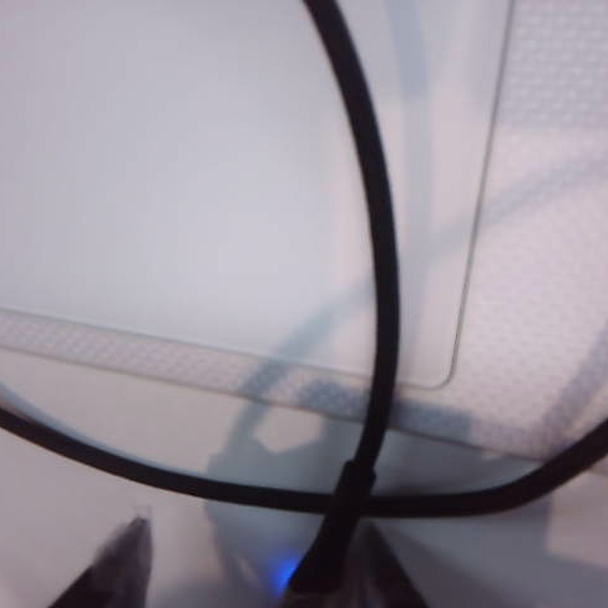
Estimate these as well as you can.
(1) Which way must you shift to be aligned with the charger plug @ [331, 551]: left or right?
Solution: right
